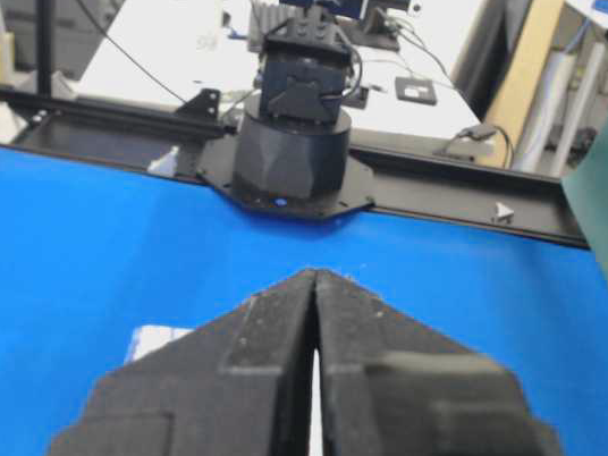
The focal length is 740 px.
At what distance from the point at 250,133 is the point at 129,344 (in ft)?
1.01

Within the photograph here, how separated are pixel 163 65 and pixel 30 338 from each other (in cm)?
75.1

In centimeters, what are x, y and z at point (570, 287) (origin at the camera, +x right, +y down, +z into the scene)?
(28.5, 6.4, 78.4)

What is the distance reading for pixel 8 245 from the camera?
2.217 ft

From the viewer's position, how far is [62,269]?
656mm

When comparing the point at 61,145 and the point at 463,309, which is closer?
the point at 463,309

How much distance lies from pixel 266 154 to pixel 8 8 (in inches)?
95.20

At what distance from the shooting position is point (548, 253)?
2.778 ft

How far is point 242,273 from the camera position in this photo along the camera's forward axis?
2.288 ft

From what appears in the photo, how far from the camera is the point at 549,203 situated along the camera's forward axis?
0.99m

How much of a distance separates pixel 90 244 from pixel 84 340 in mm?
148

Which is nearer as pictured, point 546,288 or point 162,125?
point 546,288

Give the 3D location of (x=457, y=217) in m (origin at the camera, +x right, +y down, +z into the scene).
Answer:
(0.187, -0.013, 0.895)

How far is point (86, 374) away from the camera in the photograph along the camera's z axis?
54.0 centimetres

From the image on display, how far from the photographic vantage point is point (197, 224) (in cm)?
77.0

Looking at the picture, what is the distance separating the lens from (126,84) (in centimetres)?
111.8

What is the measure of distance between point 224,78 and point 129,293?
650 mm

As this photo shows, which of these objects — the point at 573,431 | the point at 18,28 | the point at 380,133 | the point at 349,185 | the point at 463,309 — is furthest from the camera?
the point at 18,28

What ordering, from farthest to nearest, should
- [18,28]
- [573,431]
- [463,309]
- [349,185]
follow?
[18,28]
[349,185]
[463,309]
[573,431]

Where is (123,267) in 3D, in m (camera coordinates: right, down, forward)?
(-0.165, 0.036, 0.675)

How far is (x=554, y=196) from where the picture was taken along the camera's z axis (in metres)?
1.01

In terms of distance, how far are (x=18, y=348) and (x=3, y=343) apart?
1.4 cm
